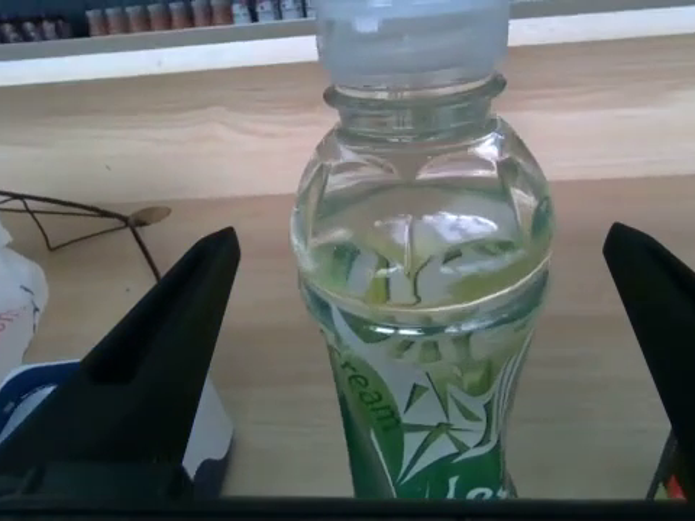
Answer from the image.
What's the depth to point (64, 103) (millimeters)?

520 mm.

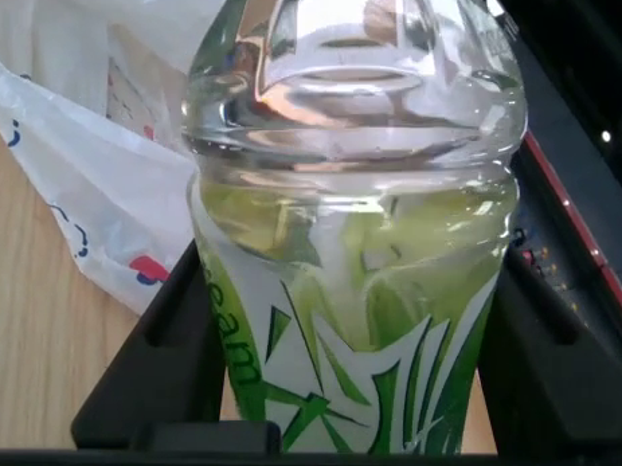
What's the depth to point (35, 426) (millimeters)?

171 mm.

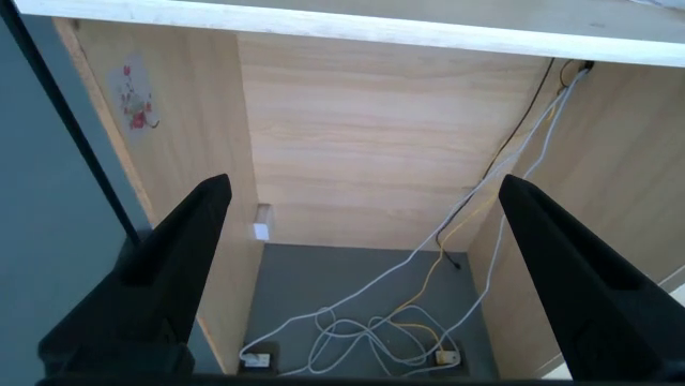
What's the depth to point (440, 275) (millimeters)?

1243 mm.

